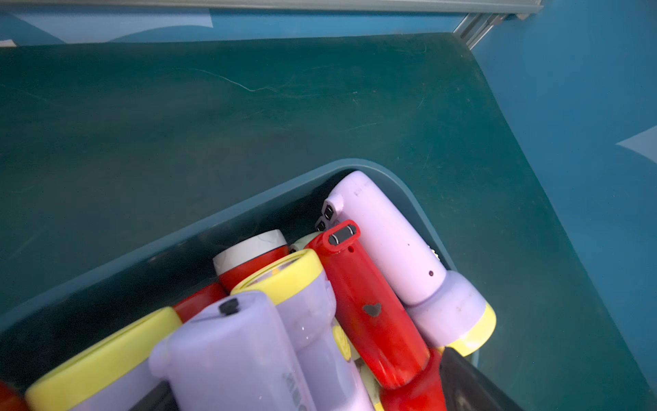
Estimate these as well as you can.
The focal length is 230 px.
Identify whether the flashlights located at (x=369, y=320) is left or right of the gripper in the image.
Right, judging by the image.

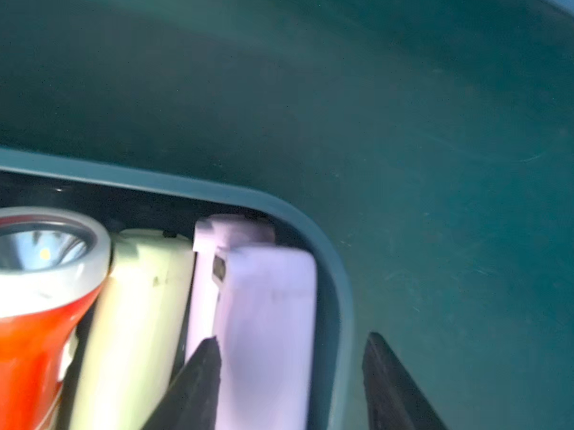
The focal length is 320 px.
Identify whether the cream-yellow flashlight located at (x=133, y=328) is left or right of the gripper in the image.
Left, judging by the image.

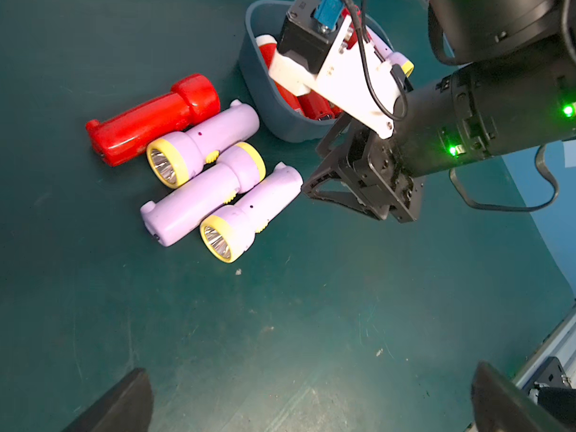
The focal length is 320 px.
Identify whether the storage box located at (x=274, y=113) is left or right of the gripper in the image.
Left, judging by the image.

